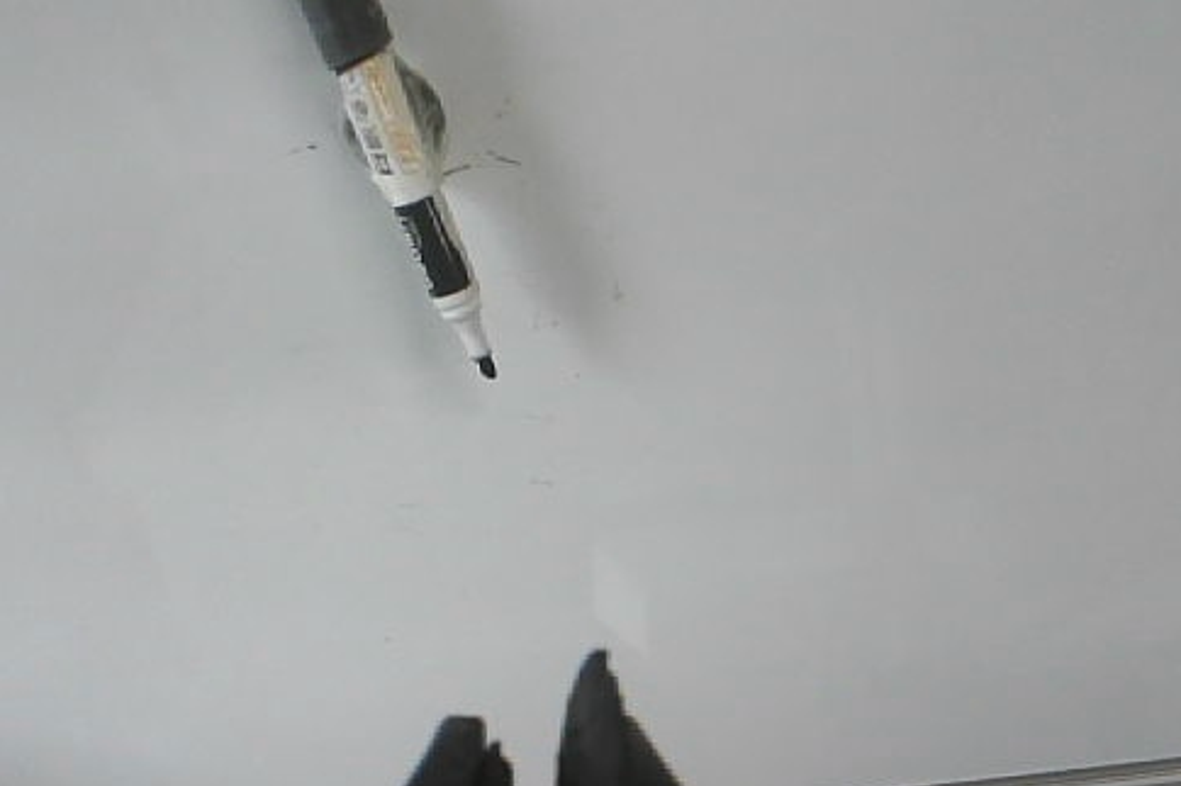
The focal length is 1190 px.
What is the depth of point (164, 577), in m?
0.418
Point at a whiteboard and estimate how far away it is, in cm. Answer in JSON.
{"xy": [899, 417], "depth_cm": 41.1}
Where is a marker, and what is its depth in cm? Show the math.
Position in the image: (407, 166)
Edge pixels: (383, 193), (440, 170)
Apparent span = sqrt((440 - 383)**2 + (193 - 170)**2) = 61 px
Actual span ~ 1.7 cm
Distance = focal length * actual span / apparent span = 1190 * 1.7 / 61 = 33.2 cm
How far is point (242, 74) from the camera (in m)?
0.341
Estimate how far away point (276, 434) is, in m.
0.396
